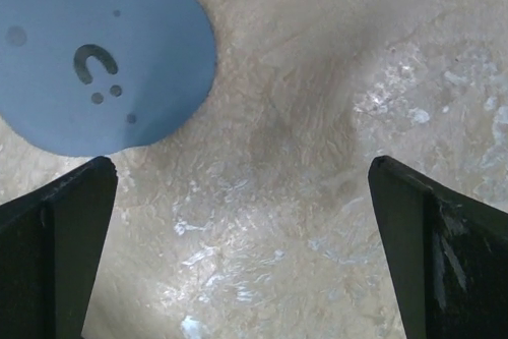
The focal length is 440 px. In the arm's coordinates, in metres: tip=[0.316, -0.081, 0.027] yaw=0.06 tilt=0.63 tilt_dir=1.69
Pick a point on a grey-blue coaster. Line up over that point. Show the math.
Grey-blue coaster: pixel (81, 27)
Where the gripper would land: (244, 147)
Offset right in the image ≈ -0.056 m
Offset up in the image ≈ 0.044 m
Image right, in the arm's axes = (cos(yaw), sin(yaw)) = (cos(0.06), sin(0.06)) = (0.998, 0.060)
Image up, in the arm's axes = (-sin(yaw), cos(yaw)) = (-0.060, 0.998)
Move = offset right · image right + offset up · image up = -0.056 · (0.998, 0.060) + 0.044 · (-0.060, 0.998) = (-0.059, 0.041) m
Target = tip + move = (0.316, -0.081) + (-0.059, 0.041) = (0.257, -0.040) m
Distance to move = √((-0.059)² + 0.041²) = 0.072 m
Lined up to begin with (within 0.02 m)? 0.072 ≥ 0.02, so no
